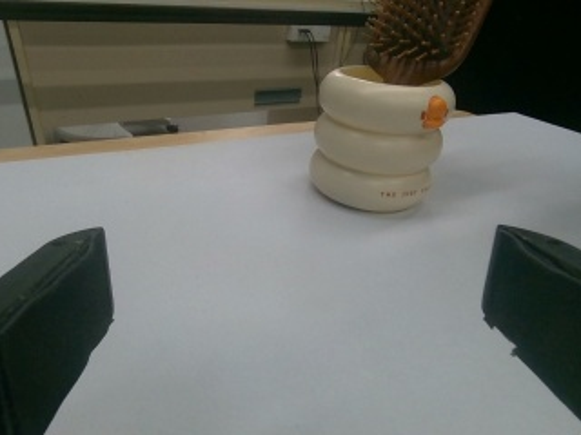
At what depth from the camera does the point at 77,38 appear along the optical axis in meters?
1.16

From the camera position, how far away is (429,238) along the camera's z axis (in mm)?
301

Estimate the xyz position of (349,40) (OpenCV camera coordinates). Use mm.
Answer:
(234, -715, 1614)

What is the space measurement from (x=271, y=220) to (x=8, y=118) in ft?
4.06

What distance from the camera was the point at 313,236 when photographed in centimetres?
28.6

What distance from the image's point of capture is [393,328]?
8.49 inches

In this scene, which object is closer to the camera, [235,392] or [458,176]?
[235,392]

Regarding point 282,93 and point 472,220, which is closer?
point 472,220

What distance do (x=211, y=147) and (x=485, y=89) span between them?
1027mm

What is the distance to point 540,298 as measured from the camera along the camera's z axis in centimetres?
8.0

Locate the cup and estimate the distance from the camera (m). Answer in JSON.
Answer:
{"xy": [378, 149], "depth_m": 0.296}

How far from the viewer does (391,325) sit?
217 mm

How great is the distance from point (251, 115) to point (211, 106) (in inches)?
6.97

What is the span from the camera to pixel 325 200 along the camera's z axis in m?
0.34

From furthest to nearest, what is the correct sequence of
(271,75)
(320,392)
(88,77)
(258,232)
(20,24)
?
1. (271,75)
2. (88,77)
3. (20,24)
4. (258,232)
5. (320,392)

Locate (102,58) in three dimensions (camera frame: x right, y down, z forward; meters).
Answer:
(-0.610, -0.516, 1.223)

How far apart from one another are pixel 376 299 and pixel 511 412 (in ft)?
0.26

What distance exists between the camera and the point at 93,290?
0.259 ft
